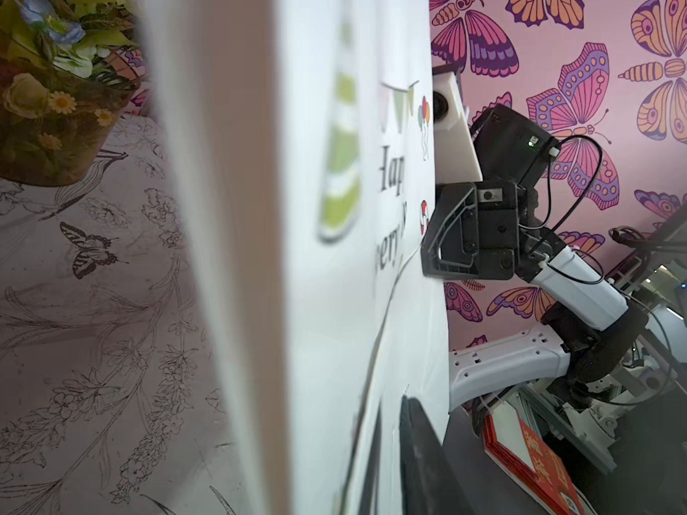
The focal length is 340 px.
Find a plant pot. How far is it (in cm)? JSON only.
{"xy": [39, 117], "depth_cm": 40.9}
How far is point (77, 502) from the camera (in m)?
0.269
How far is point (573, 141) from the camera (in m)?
0.661
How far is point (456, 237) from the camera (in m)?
0.235
